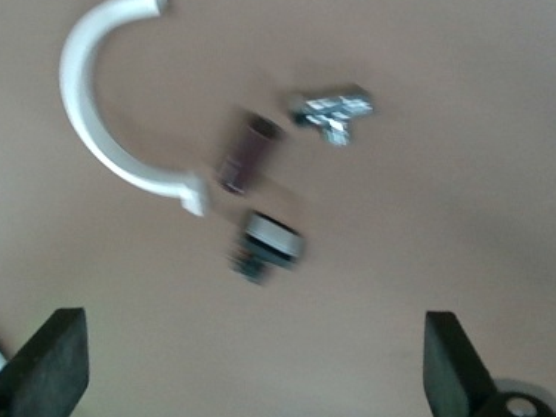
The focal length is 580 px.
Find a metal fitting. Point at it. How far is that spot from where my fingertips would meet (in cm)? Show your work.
Where the fingertips would meet: at (255, 342), depth ≈ 16.4 cm
Metal fitting: at (330, 111), depth ≈ 43.6 cm
Ahead = object depth − fingertip depth = 43.6 − 16.4 = 27.2 cm
Right of the fingertips ≈ 4.0 cm
Down from the fingertips ≈ -7.3 cm
Total distance = √(ahead² + right² + down²) = √(27.2² + 4.0² + (-7.3)²) = 28.4 cm
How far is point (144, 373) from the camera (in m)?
0.602
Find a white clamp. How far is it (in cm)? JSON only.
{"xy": [77, 79], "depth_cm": 45.5}
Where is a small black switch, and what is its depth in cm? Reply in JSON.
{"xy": [269, 246], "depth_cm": 47.9}
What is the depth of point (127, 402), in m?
0.625
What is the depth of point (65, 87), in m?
0.455
